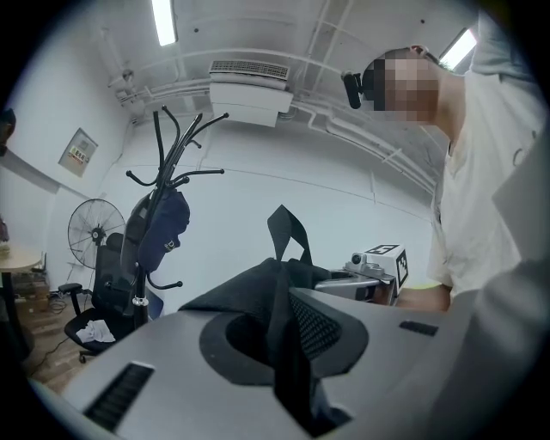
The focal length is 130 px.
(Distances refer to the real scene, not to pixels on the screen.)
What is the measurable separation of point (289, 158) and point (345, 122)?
0.886m

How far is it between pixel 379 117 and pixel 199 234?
3.007 m

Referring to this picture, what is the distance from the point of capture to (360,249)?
1.572 m

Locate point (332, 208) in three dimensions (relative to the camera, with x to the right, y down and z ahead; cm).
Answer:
(74.0, -16.3, 161.9)

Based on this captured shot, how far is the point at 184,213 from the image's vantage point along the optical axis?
0.383 meters

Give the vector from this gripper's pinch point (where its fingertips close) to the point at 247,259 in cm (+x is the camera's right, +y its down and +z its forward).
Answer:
(-29.8, 35.6, 119.2)

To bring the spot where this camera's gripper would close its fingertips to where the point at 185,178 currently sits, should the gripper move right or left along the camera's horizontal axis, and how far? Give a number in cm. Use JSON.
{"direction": "left", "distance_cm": 27.7}

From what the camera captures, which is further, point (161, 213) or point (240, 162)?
point (240, 162)

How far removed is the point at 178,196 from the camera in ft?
1.192

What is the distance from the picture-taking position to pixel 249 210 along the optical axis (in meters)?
1.419

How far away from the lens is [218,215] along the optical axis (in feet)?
4.423

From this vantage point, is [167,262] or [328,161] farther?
[328,161]

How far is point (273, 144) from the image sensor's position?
167.1cm

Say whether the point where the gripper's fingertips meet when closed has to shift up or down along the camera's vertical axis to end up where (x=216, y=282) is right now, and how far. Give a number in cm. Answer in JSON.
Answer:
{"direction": "down", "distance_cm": 58.1}

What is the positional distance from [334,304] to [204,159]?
1.903m

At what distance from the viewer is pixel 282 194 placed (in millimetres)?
1532

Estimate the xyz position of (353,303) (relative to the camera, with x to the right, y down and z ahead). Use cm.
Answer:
(5.1, 5.4, 6.8)

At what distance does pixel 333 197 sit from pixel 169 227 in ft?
5.801

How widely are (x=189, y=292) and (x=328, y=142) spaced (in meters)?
2.828

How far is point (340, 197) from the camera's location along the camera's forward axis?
1685mm

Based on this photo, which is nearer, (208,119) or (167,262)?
(167,262)

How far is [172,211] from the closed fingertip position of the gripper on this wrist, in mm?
408

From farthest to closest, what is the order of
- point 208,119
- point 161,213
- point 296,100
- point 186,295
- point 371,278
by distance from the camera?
point 208,119 > point 296,100 > point 186,295 > point 161,213 > point 371,278

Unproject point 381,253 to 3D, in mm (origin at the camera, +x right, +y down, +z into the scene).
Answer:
(178, 56, 179)

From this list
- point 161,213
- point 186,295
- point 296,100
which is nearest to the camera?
point 161,213

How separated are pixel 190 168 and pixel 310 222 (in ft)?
5.455

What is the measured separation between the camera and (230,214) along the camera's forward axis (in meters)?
1.373
